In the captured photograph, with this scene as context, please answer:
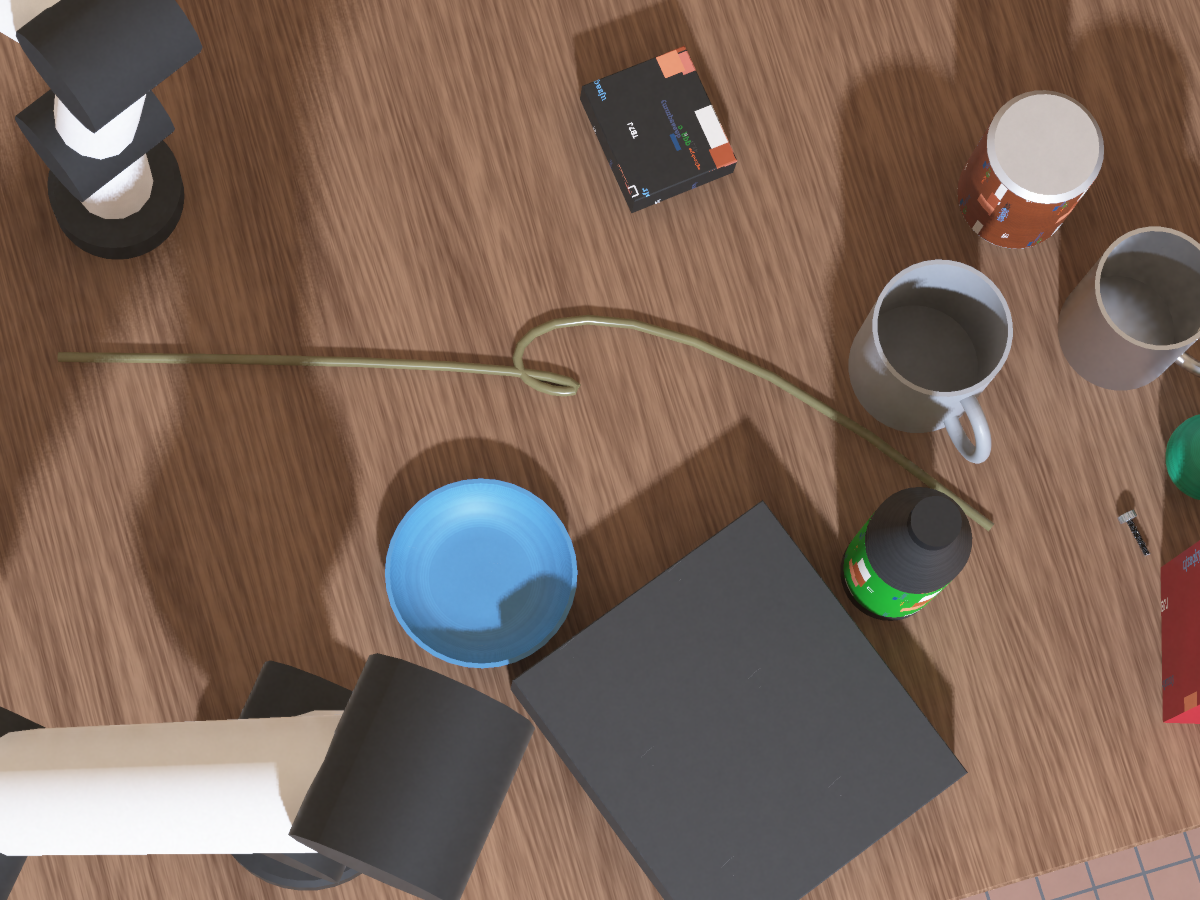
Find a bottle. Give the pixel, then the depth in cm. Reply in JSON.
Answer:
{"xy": [906, 553], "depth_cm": 175.3}

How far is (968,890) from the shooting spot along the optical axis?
1.86 m

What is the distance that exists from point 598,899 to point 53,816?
384 millimetres

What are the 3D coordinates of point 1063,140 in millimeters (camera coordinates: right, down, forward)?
(289, -193, 1851)

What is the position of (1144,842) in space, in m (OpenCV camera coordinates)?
(0.343, 0.248, 1.873)

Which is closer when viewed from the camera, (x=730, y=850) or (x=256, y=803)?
(x=256, y=803)

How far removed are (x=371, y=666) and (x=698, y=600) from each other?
1.280 ft

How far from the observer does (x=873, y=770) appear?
182.5 centimetres

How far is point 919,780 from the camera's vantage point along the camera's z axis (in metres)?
1.82

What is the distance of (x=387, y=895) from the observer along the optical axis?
1835mm

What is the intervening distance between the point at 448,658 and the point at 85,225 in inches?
14.09

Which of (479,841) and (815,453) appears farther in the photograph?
(815,453)

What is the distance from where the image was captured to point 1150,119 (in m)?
1.97

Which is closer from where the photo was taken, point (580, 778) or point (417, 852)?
point (417, 852)

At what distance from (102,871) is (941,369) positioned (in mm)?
620

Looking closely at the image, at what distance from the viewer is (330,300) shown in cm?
191.3

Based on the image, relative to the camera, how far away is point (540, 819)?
6.073ft

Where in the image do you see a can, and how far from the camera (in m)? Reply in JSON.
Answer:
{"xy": [1030, 169], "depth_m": 1.845}

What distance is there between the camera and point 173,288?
190.8cm
